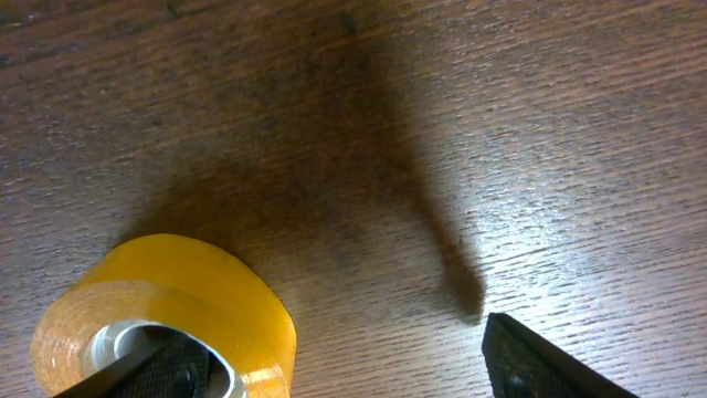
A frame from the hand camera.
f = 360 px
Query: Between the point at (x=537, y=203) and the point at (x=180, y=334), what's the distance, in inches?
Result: 3.5 inches
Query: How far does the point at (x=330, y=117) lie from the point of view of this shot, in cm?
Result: 7.7 centimeters
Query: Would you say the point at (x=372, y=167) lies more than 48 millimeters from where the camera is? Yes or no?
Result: yes
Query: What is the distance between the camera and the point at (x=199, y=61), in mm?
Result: 71 millimeters
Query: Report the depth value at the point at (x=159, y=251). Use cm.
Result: 7.8 centimeters
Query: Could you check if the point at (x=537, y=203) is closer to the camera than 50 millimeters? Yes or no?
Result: no
